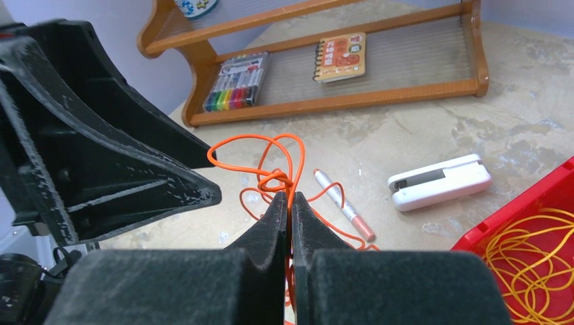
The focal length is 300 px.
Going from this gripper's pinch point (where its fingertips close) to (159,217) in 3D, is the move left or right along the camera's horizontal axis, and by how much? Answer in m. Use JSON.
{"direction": "left", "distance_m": 0.077}

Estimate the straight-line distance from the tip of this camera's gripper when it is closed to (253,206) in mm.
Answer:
291

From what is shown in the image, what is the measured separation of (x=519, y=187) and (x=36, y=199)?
0.414 metres

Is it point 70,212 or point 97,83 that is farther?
point 97,83

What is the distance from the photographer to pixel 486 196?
327mm

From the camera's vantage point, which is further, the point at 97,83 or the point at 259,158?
the point at 259,158

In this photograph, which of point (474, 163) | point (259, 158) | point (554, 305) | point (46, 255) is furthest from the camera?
point (46, 255)

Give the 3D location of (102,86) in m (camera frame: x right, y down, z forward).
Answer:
(-0.118, -0.050, 0.180)

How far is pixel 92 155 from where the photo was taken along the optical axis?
148mm

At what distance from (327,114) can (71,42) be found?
357 mm

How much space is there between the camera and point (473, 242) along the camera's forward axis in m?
0.241

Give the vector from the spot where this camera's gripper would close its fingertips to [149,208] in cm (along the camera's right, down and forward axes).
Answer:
(-8.3, 0.9, 2.3)

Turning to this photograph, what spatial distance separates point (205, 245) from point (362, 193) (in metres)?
0.236

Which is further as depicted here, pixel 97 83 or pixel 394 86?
pixel 394 86

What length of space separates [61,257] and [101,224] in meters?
0.460

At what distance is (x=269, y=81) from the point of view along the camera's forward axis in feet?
1.797

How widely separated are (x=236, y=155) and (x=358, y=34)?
0.296 m

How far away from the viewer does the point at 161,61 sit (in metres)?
0.608

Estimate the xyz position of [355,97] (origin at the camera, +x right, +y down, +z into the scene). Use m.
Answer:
(0.093, -0.105, 0.439)

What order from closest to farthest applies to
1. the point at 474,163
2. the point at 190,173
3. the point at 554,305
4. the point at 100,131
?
1. the point at 100,131
2. the point at 190,173
3. the point at 554,305
4. the point at 474,163

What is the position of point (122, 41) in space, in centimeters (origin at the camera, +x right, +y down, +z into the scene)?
(-32.1, -23.7, 54.8)

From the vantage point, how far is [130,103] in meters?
0.189

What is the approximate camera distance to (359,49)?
1.588 ft

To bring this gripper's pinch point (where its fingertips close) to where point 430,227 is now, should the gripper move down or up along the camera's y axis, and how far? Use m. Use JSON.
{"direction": "down", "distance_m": 0.053}

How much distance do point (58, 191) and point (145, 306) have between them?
0.146 m

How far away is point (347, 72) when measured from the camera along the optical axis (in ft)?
1.523

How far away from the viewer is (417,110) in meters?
0.417
